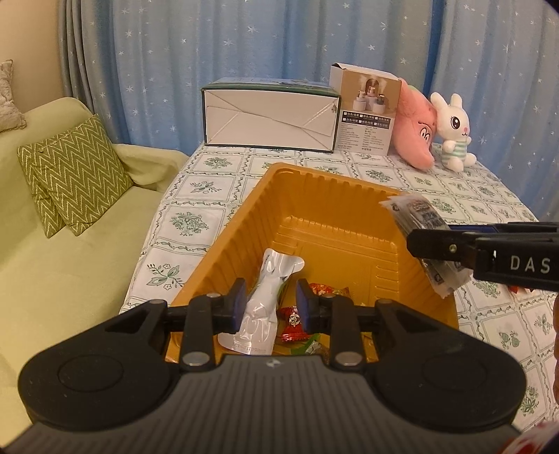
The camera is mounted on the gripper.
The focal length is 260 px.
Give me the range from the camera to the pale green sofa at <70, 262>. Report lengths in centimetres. 65.9
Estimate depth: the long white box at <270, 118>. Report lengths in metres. 0.492
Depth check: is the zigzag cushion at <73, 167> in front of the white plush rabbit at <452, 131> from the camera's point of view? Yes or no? no
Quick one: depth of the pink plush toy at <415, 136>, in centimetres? 49.9
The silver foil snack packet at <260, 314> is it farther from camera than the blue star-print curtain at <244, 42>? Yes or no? no
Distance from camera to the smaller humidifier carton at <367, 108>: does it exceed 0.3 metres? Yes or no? yes
